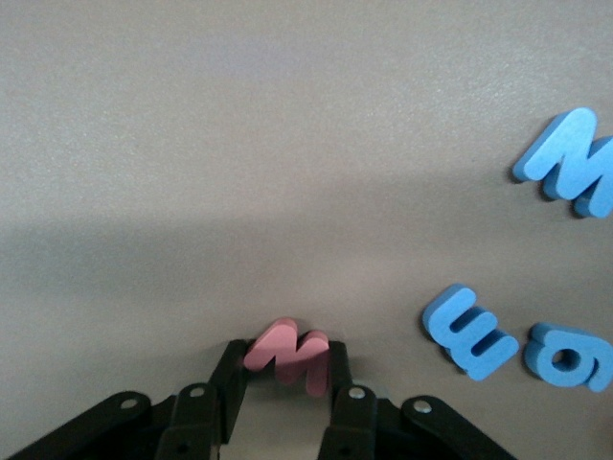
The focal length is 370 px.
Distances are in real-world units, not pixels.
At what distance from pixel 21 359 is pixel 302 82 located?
163 mm

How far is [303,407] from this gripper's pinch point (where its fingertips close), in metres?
0.01

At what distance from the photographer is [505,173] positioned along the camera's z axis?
0.474 feet

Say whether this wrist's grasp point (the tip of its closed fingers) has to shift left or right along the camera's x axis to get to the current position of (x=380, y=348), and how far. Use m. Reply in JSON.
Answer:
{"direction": "right", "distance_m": 0.040}

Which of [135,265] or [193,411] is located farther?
[135,265]

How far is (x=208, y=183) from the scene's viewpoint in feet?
0.47

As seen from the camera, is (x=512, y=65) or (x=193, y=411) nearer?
(x=193, y=411)

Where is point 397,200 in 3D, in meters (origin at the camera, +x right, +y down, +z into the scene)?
(0.034, -0.013, 0.146)

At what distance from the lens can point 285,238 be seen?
0.15 m

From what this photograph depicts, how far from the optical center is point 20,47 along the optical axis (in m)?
0.14

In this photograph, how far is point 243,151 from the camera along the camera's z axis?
0.14m

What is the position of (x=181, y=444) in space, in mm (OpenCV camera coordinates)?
(-30, 49, 86)

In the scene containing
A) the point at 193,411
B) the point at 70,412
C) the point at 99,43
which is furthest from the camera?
the point at 70,412

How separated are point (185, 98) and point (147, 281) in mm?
74

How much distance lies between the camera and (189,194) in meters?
0.14

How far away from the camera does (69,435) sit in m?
0.09

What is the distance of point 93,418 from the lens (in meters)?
0.10

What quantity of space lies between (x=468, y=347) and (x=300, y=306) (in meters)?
0.07

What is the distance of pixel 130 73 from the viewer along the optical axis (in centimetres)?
13.8

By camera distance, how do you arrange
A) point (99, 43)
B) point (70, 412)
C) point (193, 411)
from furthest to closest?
point (70, 412) > point (99, 43) > point (193, 411)

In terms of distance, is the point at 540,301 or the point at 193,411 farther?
the point at 540,301

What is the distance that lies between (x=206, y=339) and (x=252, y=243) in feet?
0.15

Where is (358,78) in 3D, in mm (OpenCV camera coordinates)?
(18, -59, 139)

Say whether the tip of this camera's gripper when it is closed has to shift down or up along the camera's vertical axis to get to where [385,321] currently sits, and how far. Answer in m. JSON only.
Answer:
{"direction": "up", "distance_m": 0.026}

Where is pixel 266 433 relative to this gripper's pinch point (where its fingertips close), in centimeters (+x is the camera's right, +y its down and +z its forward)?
(-0.8, 2.5, -0.3)

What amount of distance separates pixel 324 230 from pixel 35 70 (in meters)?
0.12

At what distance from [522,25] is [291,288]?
5.22 inches
